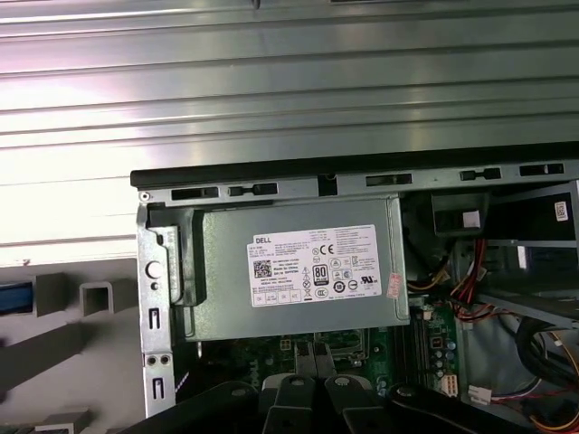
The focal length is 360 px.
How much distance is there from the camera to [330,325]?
0.212 m

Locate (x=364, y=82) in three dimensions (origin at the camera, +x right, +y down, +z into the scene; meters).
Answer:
(0.080, -0.149, 0.382)

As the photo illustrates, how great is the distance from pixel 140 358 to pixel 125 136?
22.9 cm

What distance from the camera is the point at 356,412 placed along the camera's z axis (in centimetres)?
8.7

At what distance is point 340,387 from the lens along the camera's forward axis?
0.345ft

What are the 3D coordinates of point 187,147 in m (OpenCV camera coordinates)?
(-0.107, -0.078, 0.375)

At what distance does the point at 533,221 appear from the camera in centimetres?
25.7

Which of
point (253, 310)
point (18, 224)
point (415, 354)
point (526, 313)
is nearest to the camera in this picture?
point (253, 310)

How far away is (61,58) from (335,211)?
359 millimetres

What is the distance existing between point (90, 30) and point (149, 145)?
0.142 m

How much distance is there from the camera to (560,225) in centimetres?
23.2

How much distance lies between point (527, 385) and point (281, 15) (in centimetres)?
46.2

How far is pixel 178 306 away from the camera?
20.2 cm

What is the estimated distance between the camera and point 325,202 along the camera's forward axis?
0.214 m

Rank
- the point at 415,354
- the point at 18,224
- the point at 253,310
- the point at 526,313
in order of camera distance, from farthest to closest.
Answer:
the point at 18,224, the point at 415,354, the point at 526,313, the point at 253,310

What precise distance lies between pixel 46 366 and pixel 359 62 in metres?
0.419

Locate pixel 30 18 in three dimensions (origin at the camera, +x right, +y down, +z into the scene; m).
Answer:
(-0.277, -0.217, 0.379)

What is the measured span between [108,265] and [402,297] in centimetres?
29.4

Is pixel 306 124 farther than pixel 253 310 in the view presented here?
Yes

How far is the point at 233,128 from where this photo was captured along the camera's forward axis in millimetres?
377

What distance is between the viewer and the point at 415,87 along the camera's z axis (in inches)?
15.09

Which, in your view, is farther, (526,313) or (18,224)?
(18,224)

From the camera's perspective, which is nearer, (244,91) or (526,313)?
(526,313)
